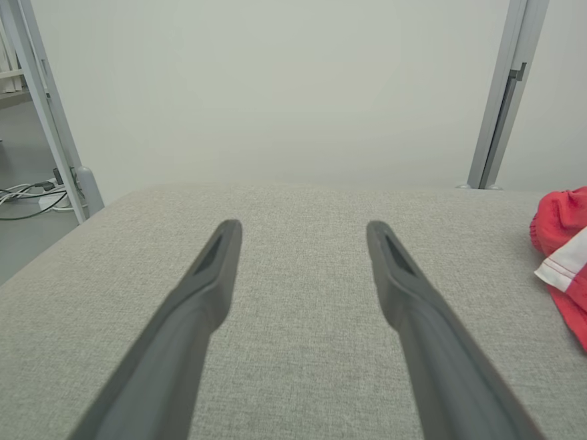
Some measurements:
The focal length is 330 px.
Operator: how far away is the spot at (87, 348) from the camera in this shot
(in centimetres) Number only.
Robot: 24.2
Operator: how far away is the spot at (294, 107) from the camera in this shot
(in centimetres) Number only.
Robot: 69.4
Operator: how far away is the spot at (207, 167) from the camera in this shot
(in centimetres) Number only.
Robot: 81.0
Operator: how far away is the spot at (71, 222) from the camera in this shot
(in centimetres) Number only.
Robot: 111.5
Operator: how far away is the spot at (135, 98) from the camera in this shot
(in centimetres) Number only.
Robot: 74.7
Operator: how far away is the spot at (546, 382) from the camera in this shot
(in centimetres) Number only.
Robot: 19.2
